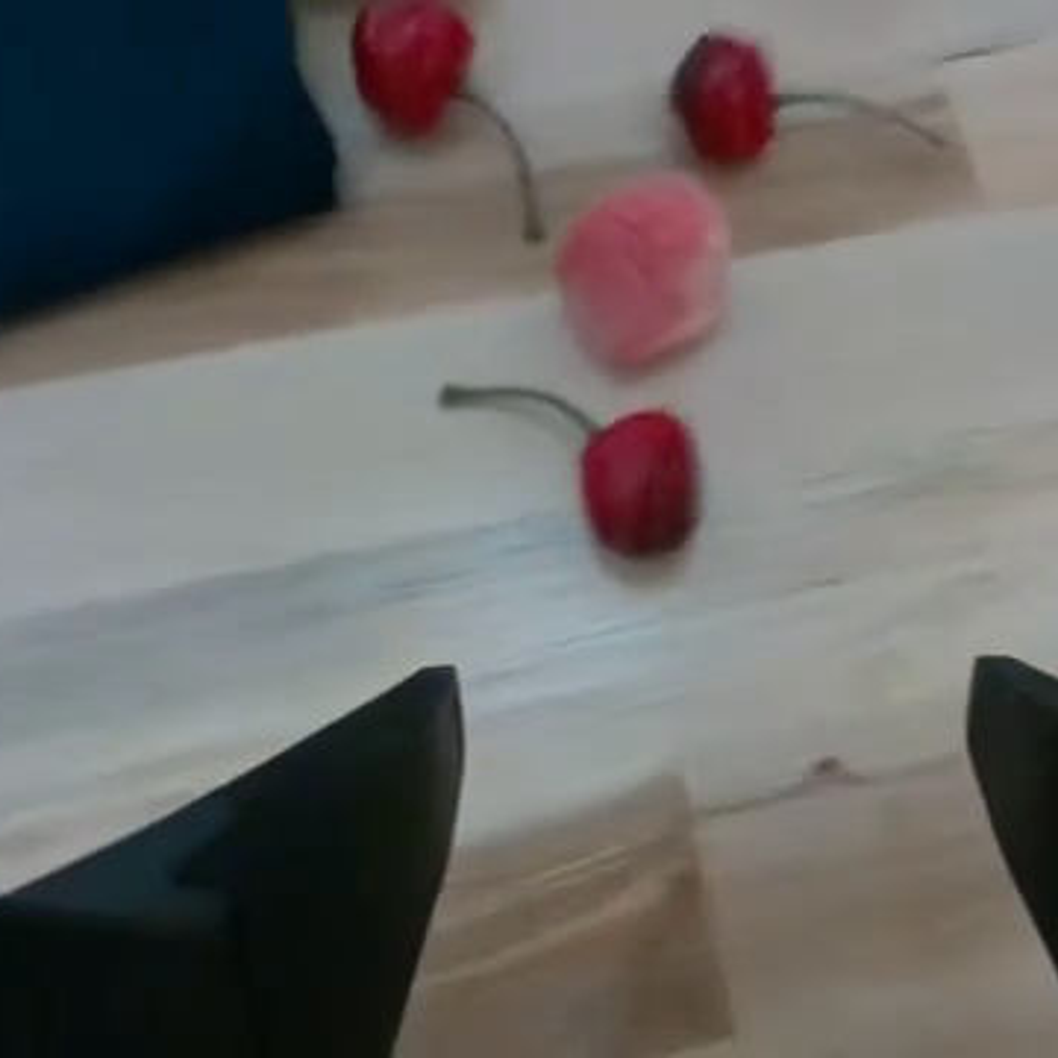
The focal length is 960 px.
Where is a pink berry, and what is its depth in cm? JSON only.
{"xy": [645, 260], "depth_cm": 15.6}
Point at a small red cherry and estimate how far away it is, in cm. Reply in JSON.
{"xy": [636, 454], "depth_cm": 15.1}
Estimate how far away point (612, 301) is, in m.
0.160
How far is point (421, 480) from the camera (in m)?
0.166
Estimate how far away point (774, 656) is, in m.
0.159
